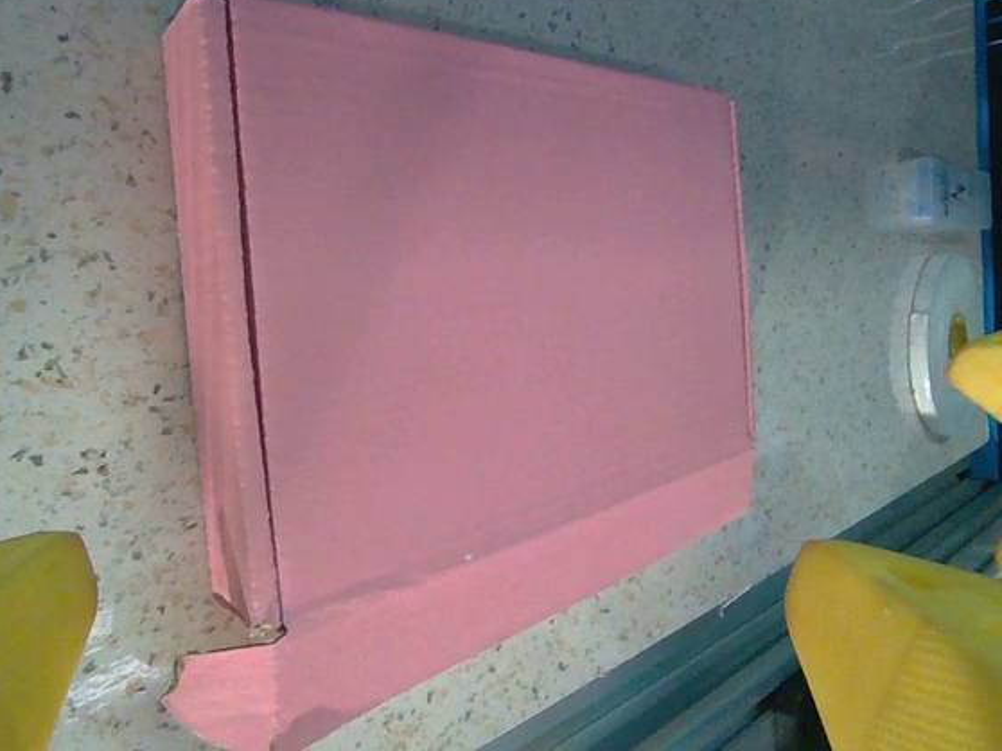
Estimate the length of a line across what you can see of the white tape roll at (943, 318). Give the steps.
Physical size ≈ 12.2 cm
Opposite edges: (936, 439), (950, 254)
Apparent size = √((950 - 936)² + (439 - 254)²) = 186 px
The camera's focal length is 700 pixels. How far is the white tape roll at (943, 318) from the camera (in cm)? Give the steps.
Distance = focal length × physical size / apparent size = 700 × 12.2 / 186 = 45.9 cm
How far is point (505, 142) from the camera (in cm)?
18.1
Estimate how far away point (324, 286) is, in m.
0.149
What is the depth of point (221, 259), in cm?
13.5
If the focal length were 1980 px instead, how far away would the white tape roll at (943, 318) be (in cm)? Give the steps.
Distance = focal length × physical size / apparent size = 1980 × 12.2 / 186 = 129.9 cm
